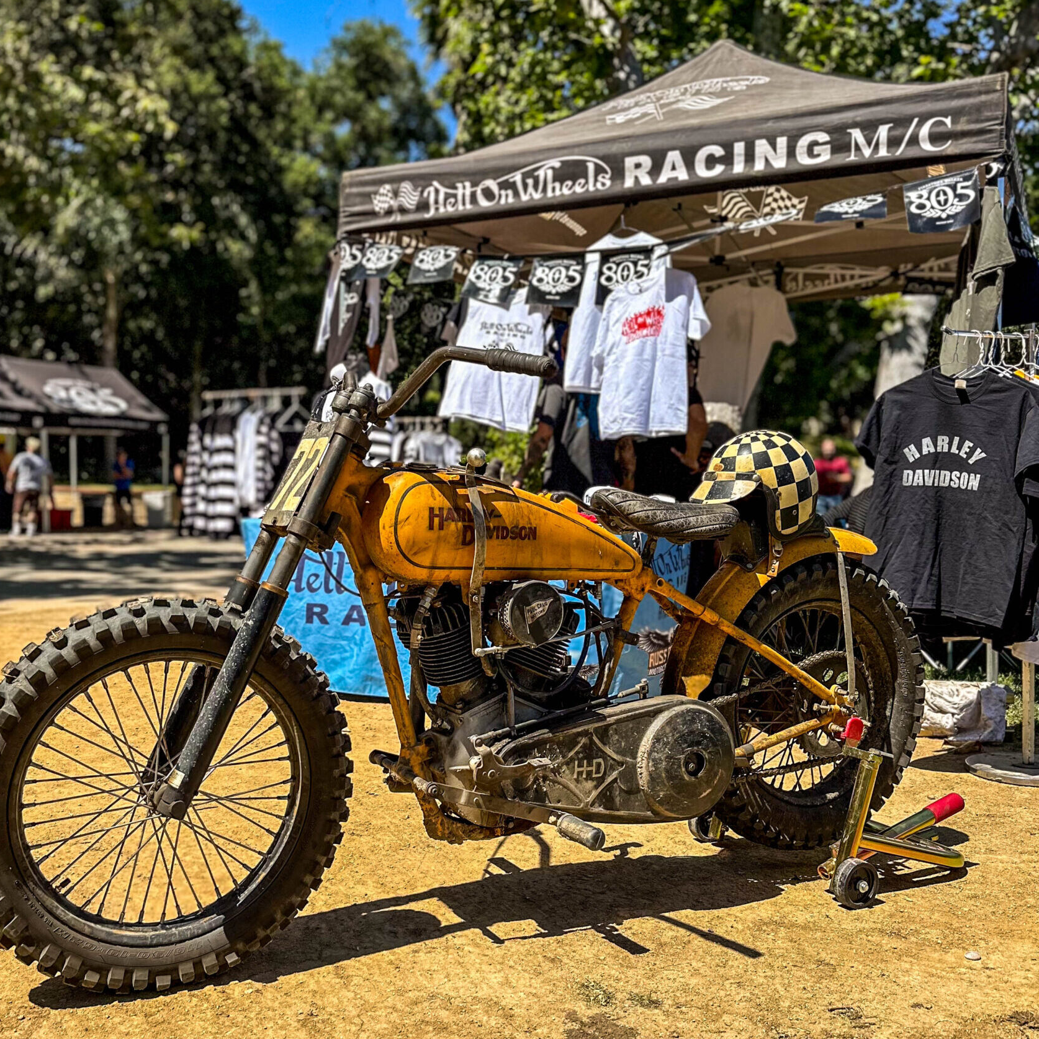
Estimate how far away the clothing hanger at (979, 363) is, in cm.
541.4
